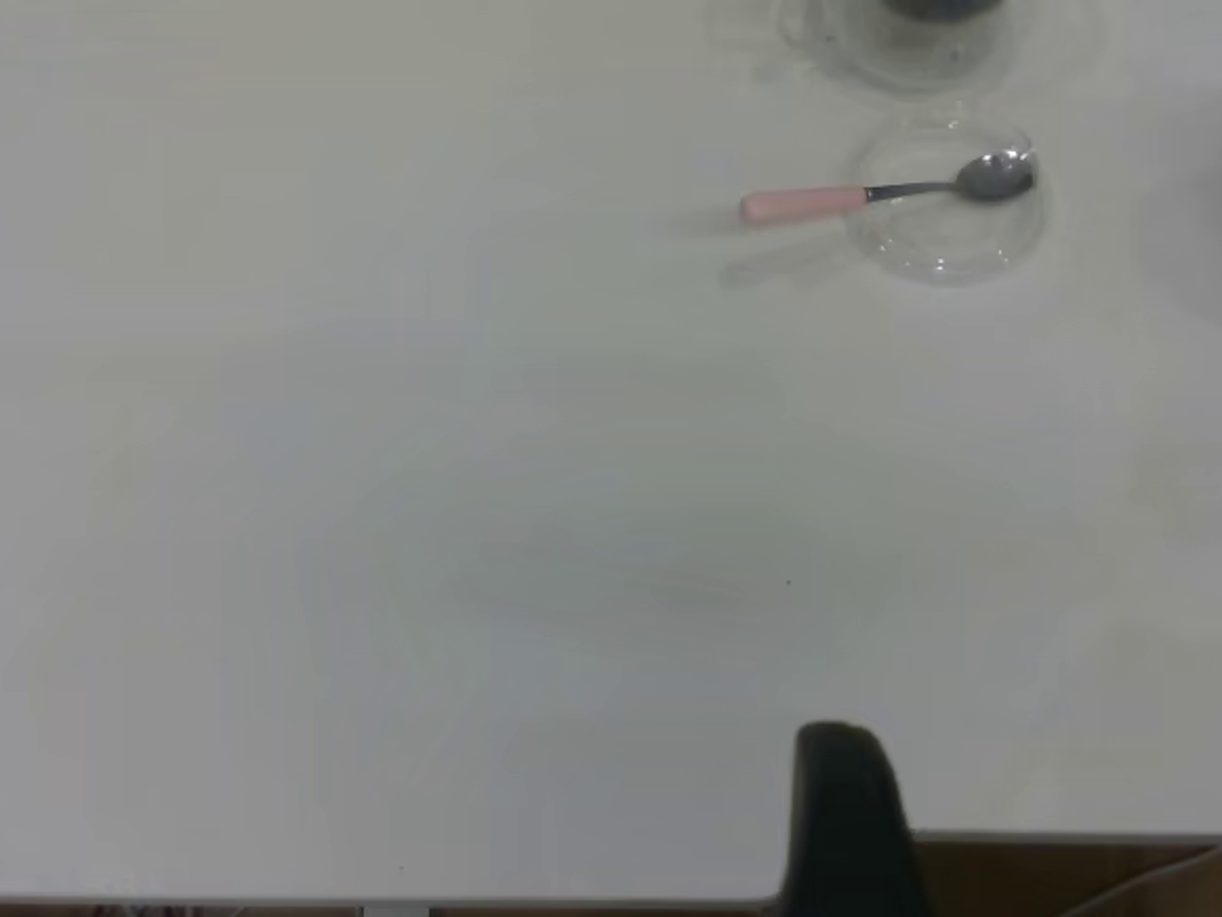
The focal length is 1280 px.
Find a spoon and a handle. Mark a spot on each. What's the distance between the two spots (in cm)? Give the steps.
Spoon: pixel (995, 177), depth ≈ 56.9 cm
Handle: pixel (785, 205), depth ≈ 56.6 cm
Gap across the image ≈ 9.3 cm
Depth gap = 56.9 - 56.6 = 0.3 cm
Straight-line distance = √(gap across the image² + depth gap²) = √(9.3² + 0.3²) = 9.3 cm
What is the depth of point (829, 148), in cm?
58.2
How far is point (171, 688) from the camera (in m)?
0.478
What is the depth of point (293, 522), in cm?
50.6
